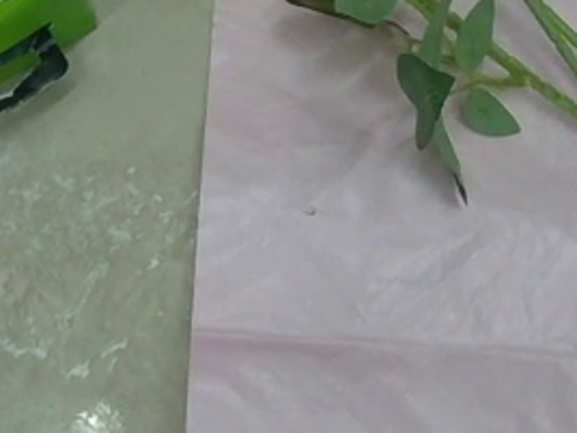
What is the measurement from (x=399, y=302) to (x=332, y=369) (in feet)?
0.135

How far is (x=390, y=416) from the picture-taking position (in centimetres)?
35.1

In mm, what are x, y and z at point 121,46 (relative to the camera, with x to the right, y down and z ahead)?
(-71, -72, 379)

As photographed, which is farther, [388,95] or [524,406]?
[388,95]

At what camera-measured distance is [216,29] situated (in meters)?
0.382

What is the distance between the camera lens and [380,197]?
0.370 metres

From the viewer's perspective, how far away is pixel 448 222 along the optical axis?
0.370 meters

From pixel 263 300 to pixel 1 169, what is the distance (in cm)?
12.3

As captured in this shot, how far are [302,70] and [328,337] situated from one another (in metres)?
0.117

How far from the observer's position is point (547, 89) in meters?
0.381

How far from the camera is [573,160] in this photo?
38.0 centimetres

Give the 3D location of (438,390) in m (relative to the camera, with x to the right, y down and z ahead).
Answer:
(0.065, 0.075, 0.354)

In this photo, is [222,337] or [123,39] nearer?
[222,337]

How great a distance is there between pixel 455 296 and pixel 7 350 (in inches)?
7.51

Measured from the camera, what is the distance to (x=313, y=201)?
14.48 inches

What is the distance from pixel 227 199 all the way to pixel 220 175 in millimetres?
11

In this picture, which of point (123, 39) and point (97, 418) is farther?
point (123, 39)

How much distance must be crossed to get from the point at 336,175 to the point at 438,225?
4.9 centimetres

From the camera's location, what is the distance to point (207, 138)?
371mm

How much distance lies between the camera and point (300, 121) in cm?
37.5

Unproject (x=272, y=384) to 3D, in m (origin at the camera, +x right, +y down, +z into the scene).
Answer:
(-0.007, 0.071, 0.350)
